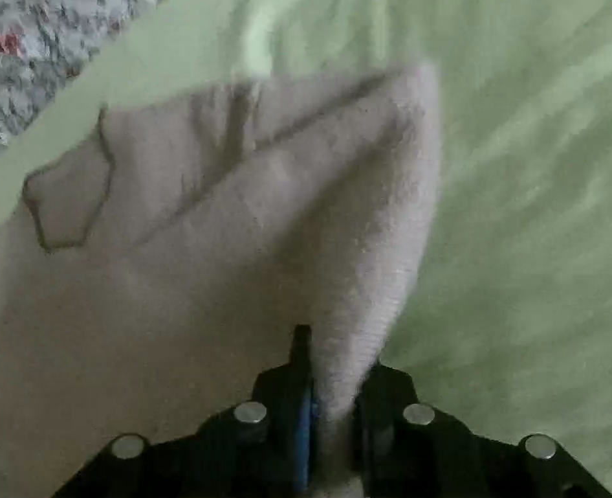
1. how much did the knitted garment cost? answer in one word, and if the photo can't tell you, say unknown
unknown
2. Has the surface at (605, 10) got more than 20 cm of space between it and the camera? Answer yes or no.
no
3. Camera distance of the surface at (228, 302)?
15.3 cm
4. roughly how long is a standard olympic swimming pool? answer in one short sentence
an olympic swimming pool is 50 metres long.
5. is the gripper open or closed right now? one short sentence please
it looks mostly closed, with some fabric pinched between its jaws.
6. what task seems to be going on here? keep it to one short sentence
it looks like someone or a robot is folding or moving a piece of clothing on a green sheet.
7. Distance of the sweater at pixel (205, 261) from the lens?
16.2 cm
